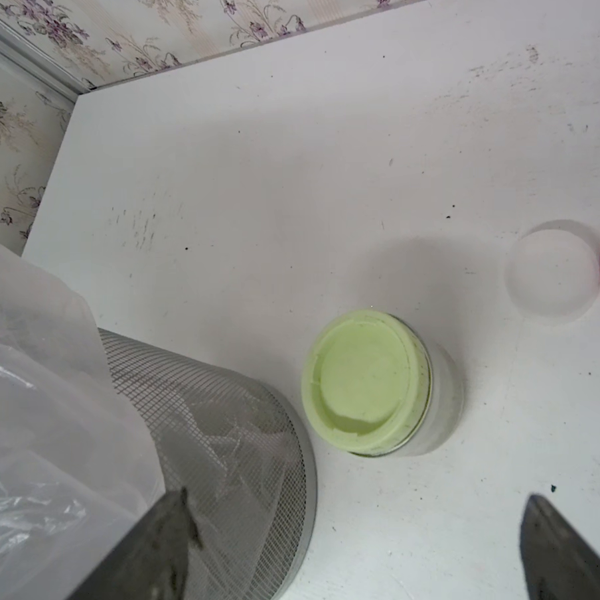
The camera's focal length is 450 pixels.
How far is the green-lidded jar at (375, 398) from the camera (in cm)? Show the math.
Actual size ≈ 7.6 cm
Edges: (342, 448), (418, 335)
Apparent size = sqrt((418 - 342)^2 + (448 - 335)^2) = 136 px
Depth = focal length * actual size / apparent size = 450 * 7.6 / 136 = 25.1 cm
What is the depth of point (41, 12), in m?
0.67
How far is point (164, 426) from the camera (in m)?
0.26
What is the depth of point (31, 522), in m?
0.14
